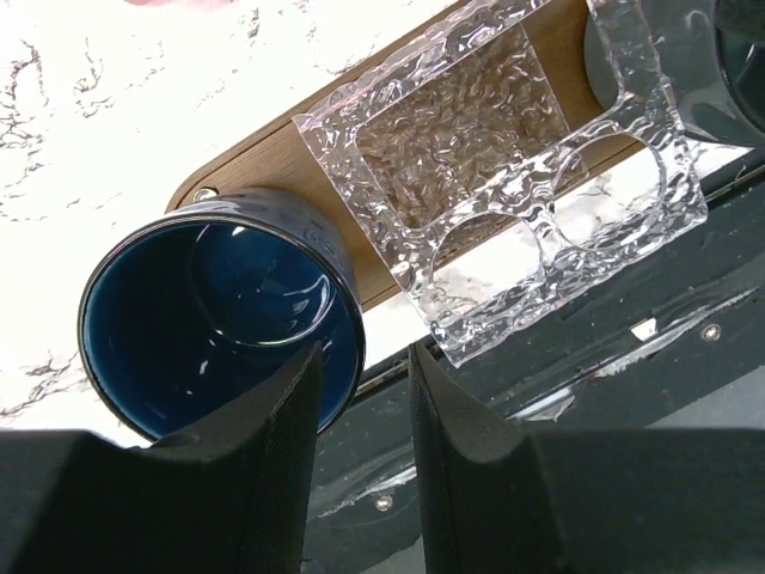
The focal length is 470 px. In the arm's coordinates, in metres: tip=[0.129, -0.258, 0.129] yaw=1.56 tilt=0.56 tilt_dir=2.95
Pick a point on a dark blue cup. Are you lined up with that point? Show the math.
Dark blue cup: at (213, 293)
Going straight down, the gripper lands at: (364, 345)
Gap right in the picture ≈ -0.067 m
Gap up in the picture ≈ -0.006 m (measured parallel to the ground, though from here the point appears above the landing spot)
Picture right, in the arm's axes = (cos(yaw), sin(yaw)) = (cos(1.56), sin(1.56)) = (0.011, 1.000)
Picture up, in the arm's axes = (-sin(yaw), cos(yaw)) = (-1.000, 0.011)
Move = gap right · picture right + gap up · picture up = -0.067 · (0.011, 1.000) + (-0.006) · (-1.000, 0.011) = (0.005, -0.067) m
New position = tip + move = (0.129, -0.258) + (0.005, -0.067) = (0.134, -0.325) m
Length of the move = √(0.005² + (-0.067)²) = 0.067 m
Lined up (within 0.02 m)? 0.067 ≥ 0.02, so no
